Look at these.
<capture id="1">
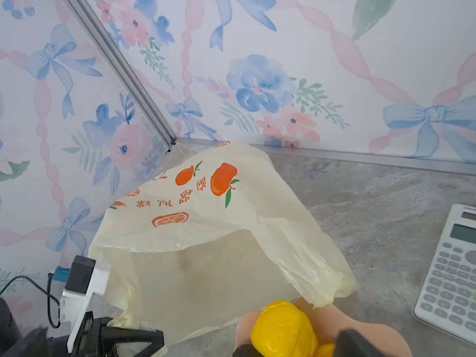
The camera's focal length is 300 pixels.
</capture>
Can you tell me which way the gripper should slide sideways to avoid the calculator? left
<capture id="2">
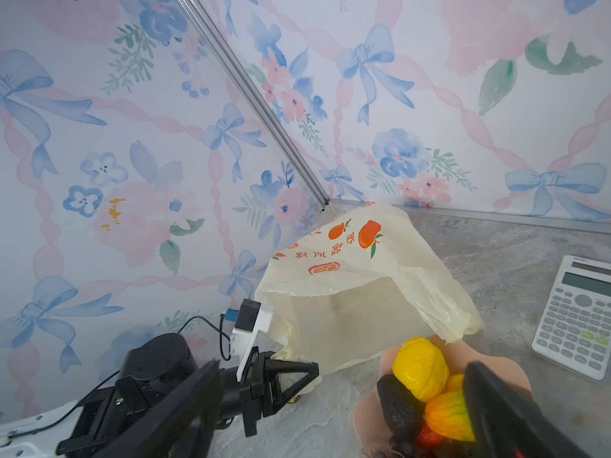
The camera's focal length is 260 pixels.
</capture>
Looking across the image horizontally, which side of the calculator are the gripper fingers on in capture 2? left
